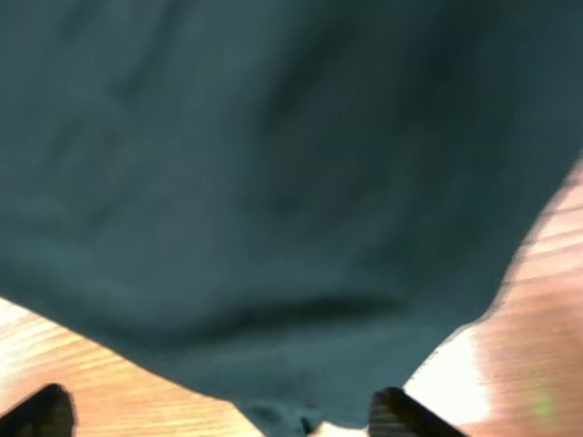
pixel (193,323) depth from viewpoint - 268 mm
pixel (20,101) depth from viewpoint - 216 mm
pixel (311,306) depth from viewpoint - 251 mm
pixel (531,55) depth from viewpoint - 186 mm
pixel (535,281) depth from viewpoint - 232 mm
